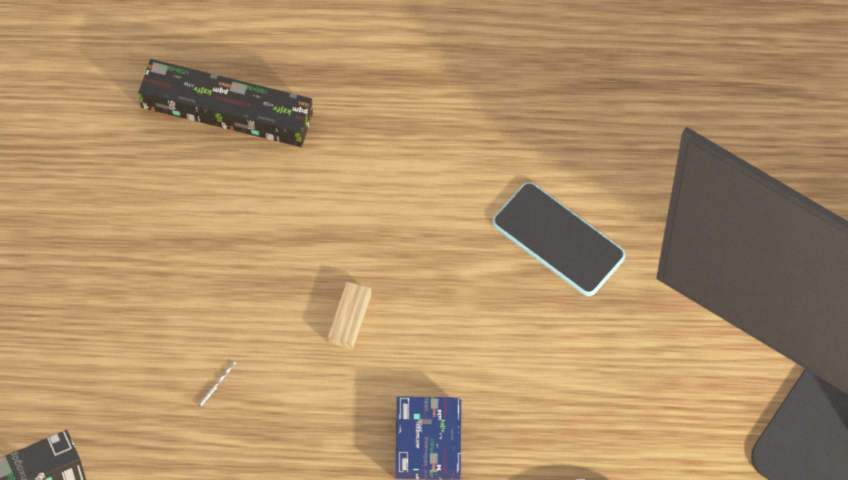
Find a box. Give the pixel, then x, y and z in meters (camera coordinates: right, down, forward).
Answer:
(428,438), at (0.005, 0.214, 3.230)

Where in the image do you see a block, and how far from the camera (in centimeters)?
(349, 315), 330.3 centimeters

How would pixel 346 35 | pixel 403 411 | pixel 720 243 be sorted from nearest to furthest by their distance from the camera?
pixel 720 243 < pixel 403 411 < pixel 346 35

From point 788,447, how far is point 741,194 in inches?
17.15

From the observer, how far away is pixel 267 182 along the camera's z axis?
133.49 inches

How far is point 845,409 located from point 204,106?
791 mm

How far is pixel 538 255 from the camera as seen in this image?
3344 millimetres

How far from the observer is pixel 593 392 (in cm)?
328.5

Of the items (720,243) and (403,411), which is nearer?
(720,243)

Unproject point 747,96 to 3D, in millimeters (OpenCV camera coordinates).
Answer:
(370, -164, 3437)

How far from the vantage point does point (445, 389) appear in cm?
328.6

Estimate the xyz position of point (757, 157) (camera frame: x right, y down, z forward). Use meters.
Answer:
(0.378, -0.094, 3.405)

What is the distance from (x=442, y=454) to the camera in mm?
3222

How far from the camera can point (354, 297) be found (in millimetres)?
3312

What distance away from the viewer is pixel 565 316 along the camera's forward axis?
332.3 centimetres

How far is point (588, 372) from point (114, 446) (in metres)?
0.52

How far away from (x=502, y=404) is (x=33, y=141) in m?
0.62

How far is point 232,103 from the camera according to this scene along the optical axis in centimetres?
338.9

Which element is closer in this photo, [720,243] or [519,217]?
[720,243]
